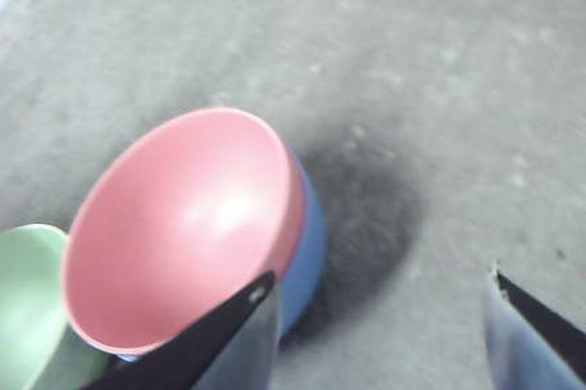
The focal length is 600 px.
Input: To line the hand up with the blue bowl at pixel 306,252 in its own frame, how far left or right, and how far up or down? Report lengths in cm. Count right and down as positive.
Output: -3.9, 8.3
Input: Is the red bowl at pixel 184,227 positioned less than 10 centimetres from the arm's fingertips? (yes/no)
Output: No
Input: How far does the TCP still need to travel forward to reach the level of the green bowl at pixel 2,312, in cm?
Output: 26.3
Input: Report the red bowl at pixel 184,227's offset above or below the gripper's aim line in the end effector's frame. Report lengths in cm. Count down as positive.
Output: 10.5
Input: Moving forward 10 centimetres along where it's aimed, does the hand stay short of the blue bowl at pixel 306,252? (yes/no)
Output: Yes
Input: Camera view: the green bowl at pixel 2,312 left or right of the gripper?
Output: left
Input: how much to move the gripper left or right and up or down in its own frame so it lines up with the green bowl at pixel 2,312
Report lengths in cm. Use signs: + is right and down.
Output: -27.8, 18.7
